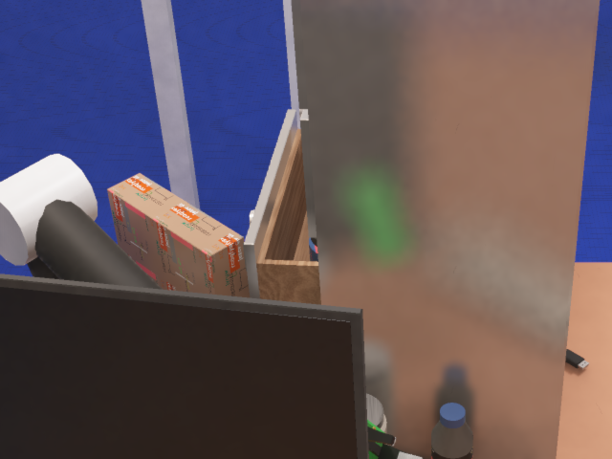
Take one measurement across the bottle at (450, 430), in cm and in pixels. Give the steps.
Actual span ≈ 4.5 cm
Edges: (432, 430), (470, 430)
Apparent span = 470 − 432 = 38 px
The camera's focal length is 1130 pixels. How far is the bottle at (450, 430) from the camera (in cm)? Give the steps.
Distance = focal length × actual span / apparent span = 1130 × 4.5 / 38 = 133.8 cm
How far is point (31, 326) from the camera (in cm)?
101.9
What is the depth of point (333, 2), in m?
1.09
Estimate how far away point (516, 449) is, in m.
1.41
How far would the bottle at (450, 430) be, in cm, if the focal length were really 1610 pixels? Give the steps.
Distance = focal length × actual span / apparent span = 1610 × 4.5 / 38 = 190.7 cm
